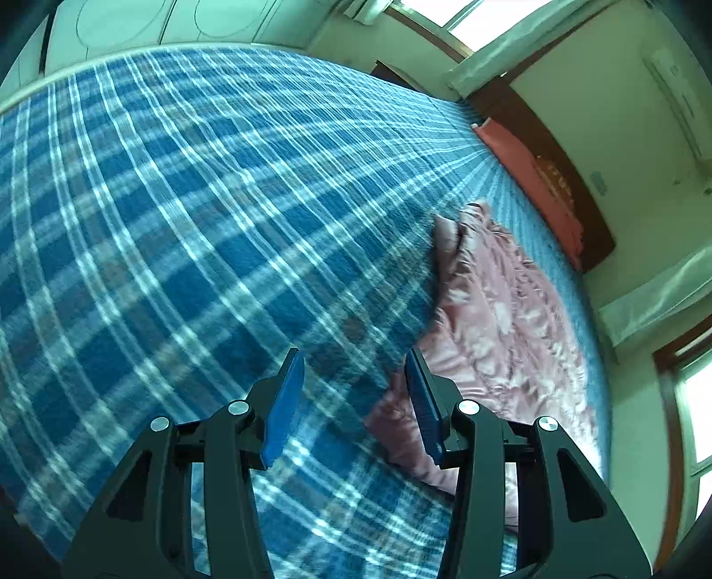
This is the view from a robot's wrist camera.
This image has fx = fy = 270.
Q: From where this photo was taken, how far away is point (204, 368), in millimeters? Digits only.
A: 106
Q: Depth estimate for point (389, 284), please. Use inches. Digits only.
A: 7.9
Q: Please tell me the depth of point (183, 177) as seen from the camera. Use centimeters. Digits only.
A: 13.7
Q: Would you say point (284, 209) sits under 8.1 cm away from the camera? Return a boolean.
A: false
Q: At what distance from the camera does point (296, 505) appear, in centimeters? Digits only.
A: 9.8
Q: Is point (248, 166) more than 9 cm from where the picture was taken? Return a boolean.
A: true
